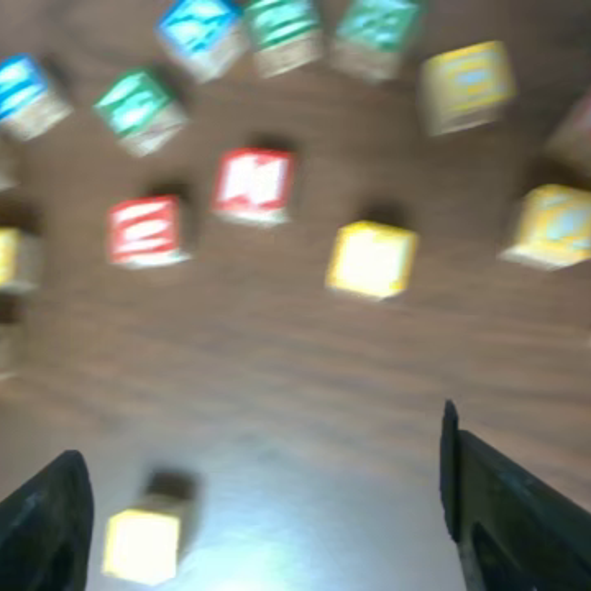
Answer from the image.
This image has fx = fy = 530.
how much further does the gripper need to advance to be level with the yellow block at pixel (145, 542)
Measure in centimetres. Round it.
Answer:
Roughly 12 centimetres.
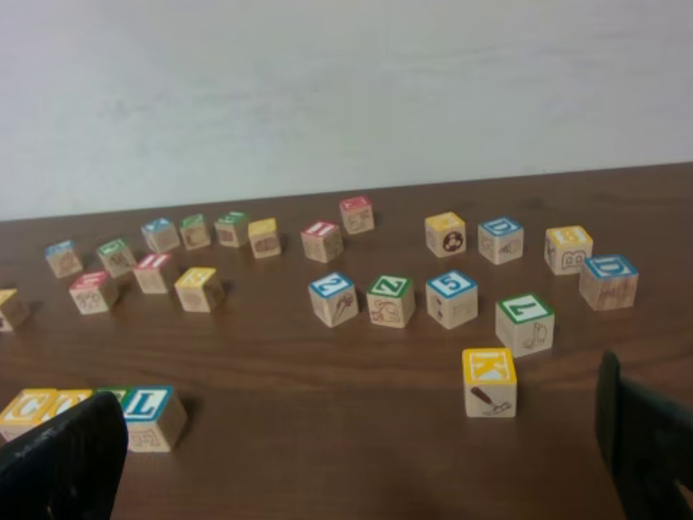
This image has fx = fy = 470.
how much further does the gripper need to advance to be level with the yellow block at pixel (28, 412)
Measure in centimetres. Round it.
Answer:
Roughly 17 centimetres.
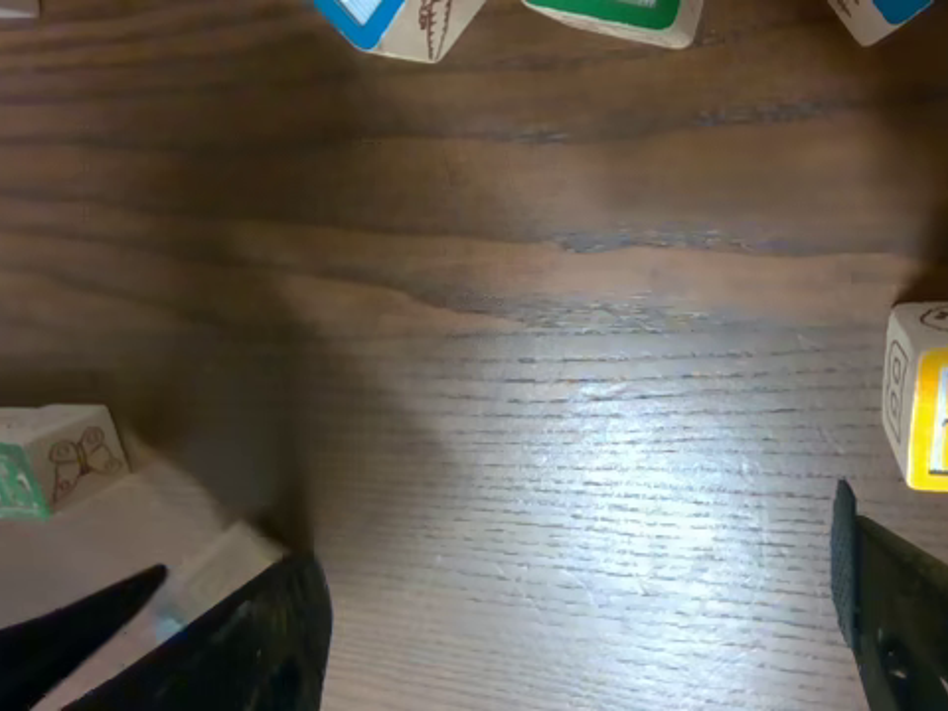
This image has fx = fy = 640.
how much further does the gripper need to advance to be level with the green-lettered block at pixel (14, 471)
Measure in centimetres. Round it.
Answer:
Roughly 10 centimetres.
